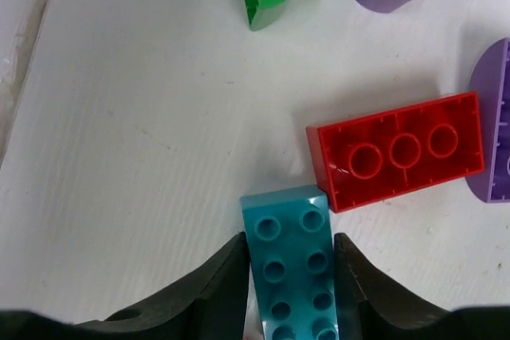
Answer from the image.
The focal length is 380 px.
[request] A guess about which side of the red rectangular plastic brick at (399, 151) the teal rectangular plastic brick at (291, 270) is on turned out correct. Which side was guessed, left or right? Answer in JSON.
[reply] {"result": "left"}
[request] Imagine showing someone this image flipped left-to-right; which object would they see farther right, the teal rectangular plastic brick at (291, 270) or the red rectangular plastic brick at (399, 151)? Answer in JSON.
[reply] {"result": "the teal rectangular plastic brick"}
